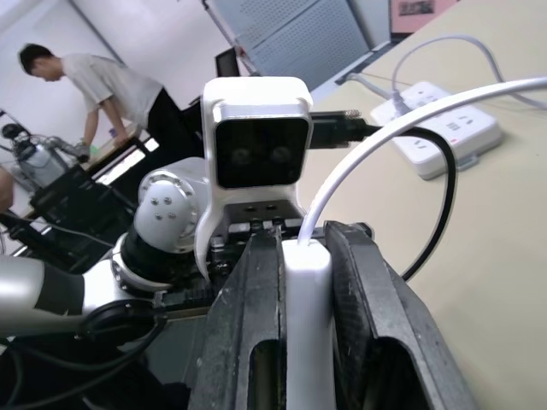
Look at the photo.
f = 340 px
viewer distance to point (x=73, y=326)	28.5cm.
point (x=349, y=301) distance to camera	6.9cm.
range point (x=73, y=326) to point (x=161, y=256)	10.2cm.
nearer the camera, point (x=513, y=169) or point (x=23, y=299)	Point (x=23, y=299).
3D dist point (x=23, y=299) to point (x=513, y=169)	43.7cm.
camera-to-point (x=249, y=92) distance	13.7cm.
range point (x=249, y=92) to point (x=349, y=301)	9.8cm.
